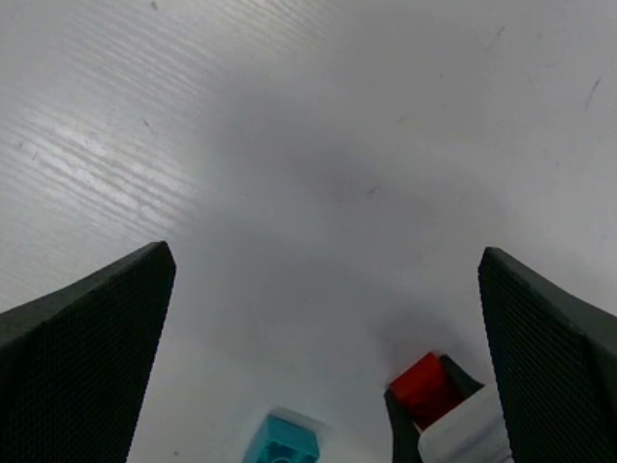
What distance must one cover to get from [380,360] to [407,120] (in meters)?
0.137

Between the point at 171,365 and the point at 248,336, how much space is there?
44 mm

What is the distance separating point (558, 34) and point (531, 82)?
2.9 centimetres

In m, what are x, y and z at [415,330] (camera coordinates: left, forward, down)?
(-0.061, 0.338, 0.056)

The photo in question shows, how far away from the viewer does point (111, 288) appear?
4.56 inches

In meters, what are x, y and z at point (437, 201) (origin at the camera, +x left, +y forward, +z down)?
(-0.070, 0.317, -0.016)

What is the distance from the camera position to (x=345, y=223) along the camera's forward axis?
315mm

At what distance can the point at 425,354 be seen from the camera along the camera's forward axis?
0.343 metres

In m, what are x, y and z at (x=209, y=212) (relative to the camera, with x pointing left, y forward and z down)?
(0.050, 0.306, -0.010)

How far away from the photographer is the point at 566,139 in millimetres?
314

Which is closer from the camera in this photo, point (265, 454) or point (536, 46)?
point (536, 46)

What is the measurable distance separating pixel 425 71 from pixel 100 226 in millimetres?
182

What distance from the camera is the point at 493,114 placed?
0.306 m

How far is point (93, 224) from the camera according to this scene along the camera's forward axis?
0.302 metres

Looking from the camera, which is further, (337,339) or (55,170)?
(337,339)

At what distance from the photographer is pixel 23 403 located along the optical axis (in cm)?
8.8

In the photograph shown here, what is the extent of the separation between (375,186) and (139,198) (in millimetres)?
120

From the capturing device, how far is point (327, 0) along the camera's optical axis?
0.281 metres

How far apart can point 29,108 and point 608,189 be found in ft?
1.009

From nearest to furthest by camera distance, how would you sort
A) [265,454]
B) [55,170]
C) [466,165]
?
[55,170] → [466,165] → [265,454]

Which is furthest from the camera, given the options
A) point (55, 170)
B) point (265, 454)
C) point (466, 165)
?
point (265, 454)

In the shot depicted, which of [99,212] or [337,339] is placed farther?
[337,339]

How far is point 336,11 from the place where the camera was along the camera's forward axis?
0.283 m
